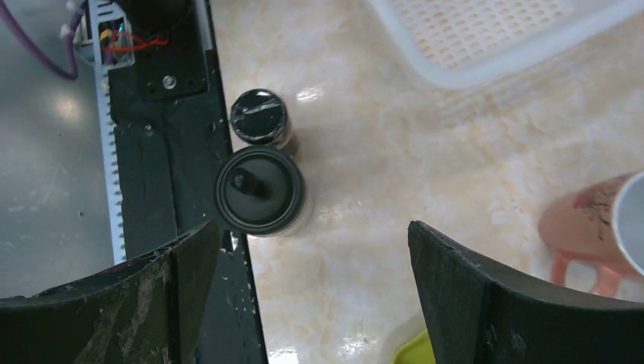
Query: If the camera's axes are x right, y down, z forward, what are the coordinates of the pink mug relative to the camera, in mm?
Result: (194, 29, 234)
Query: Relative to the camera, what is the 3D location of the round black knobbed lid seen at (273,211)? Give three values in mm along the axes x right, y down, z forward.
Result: (-32, 18, 217)
